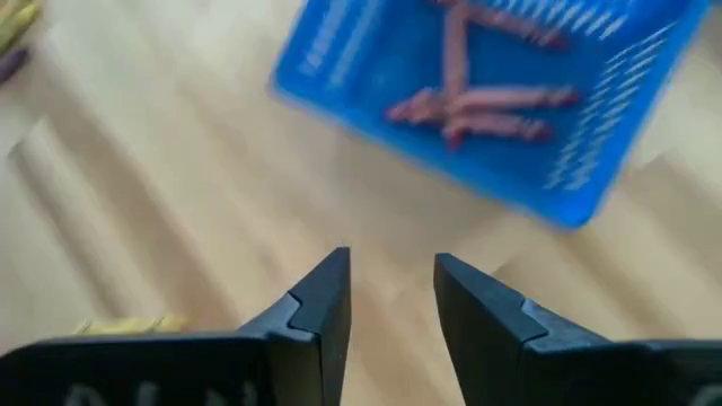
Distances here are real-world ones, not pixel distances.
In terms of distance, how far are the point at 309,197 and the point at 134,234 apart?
0.14 meters

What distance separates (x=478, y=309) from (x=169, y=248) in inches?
9.35

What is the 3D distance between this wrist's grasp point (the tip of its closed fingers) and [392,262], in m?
0.11

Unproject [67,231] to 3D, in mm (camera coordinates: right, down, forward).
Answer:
(-225, 21, 272)

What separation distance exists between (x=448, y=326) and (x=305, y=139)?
16.7 cm

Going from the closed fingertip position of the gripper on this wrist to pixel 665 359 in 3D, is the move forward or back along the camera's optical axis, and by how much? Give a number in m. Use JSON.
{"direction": "back", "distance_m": 0.073}

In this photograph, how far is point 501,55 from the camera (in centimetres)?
20.3

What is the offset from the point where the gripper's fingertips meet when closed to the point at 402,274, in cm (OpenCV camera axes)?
(1.0, 2.3, 10.6)

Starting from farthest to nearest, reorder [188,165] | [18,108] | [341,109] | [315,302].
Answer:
[18,108]
[188,165]
[341,109]
[315,302]

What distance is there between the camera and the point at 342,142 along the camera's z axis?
0.23 meters

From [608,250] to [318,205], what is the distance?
0.535ft

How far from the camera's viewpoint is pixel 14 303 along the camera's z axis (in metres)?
0.28

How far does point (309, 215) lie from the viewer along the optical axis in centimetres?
22.9

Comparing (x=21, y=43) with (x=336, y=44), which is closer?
(x=336, y=44)

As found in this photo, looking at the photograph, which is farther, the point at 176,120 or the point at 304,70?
the point at 176,120

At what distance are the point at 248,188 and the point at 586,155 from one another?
0.19 metres

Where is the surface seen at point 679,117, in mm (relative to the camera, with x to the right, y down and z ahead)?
(159, -44, 185)

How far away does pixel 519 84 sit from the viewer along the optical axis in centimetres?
20.0

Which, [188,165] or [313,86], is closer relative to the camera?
[313,86]

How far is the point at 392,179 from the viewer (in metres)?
0.22

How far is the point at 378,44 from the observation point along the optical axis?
0.715 ft

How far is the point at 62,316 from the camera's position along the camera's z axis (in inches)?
10.63

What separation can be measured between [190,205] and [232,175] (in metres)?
0.04

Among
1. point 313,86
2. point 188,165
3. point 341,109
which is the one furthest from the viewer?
point 188,165

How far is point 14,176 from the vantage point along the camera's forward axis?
285mm

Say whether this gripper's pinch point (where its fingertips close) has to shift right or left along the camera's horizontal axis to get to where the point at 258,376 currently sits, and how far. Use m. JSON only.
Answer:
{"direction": "left", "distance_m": 0.021}

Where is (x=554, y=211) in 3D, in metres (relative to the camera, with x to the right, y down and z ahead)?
(0.075, 0.003, 0.147)
